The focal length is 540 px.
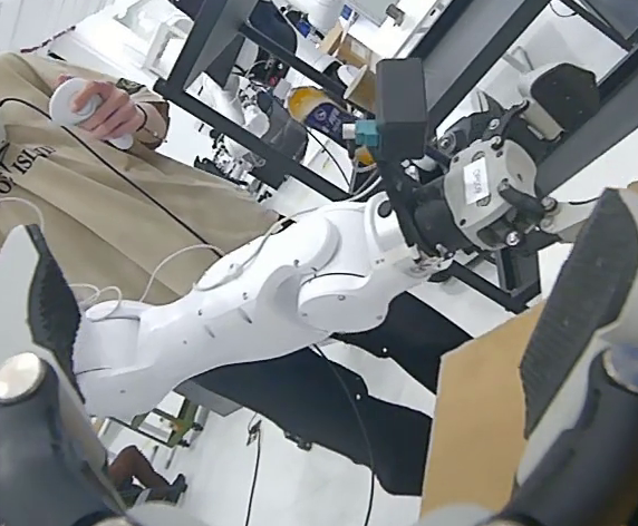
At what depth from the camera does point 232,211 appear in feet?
3.11

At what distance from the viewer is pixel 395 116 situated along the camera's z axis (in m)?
0.32

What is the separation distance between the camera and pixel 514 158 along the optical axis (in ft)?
1.21

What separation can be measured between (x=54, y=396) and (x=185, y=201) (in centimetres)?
87.1

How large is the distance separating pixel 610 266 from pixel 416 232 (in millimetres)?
313

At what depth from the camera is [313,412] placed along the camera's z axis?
93.2 centimetres

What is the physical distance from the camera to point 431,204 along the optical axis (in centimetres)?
39.3

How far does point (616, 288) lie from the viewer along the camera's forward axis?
8.4cm

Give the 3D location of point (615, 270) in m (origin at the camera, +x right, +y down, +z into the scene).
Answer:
(0.047, 0.002, 0.086)

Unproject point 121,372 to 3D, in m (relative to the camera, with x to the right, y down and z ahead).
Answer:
(-0.199, 0.111, 0.561)

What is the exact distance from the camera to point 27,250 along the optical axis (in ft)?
0.34

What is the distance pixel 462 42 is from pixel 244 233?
472mm

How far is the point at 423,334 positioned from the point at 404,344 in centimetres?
3.9

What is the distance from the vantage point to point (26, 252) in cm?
10.2

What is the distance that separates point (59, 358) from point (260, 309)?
40.0 centimetres

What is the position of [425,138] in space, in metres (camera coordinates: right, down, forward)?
(0.062, -0.072, 0.325)

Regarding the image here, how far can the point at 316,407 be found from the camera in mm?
930
